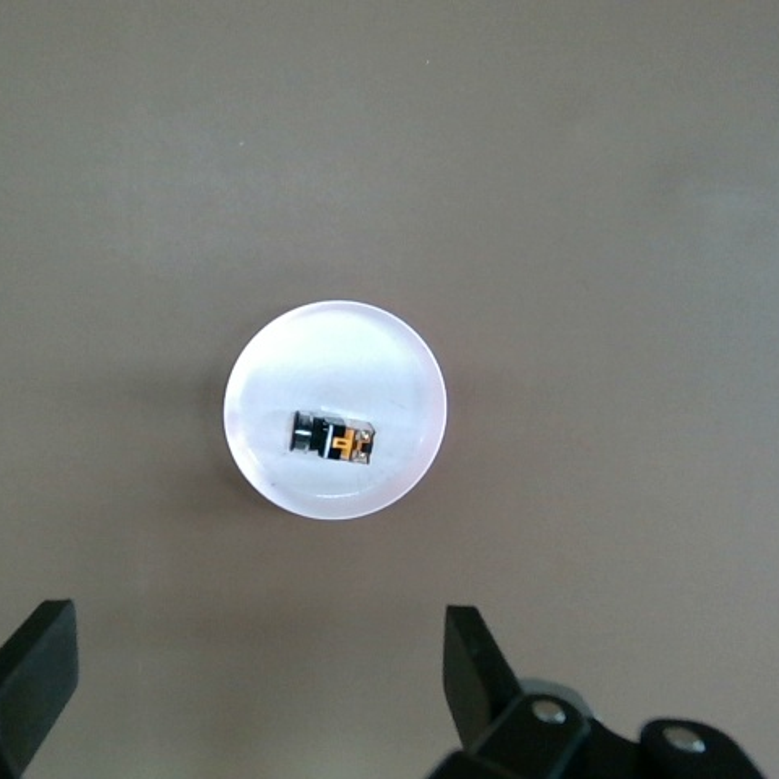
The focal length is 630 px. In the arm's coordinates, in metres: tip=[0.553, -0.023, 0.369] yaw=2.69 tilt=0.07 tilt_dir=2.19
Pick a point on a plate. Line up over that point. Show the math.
Plate: pixel (333, 361)
Going straight down, the gripper lands at: (261, 397)
Error right in the image ~ 0.060 m
Error up in the image ~ 0.030 m
Image right, in the arm's axes = (cos(yaw), sin(yaw)) = (cos(2.69), sin(2.69)) = (-0.900, 0.436)
Image up, in the arm's axes = (-sin(yaw), cos(yaw)) = (-0.436, -0.900)
Move = error right * image right + error up * image up = 0.060 * (-0.900, 0.436) + 0.030 * (-0.436, -0.900) = (-0.067, -0.001) m
Goal = tip + move = (0.553, -0.023) + (-0.067, -0.001) = (0.486, -0.024) m
Length of the move = sqrt((-0.067)**2 + (-0.001)**2) = 0.067 m
Lined up before moving (within 0.02 m)? 0.067 >= 0.02, so no
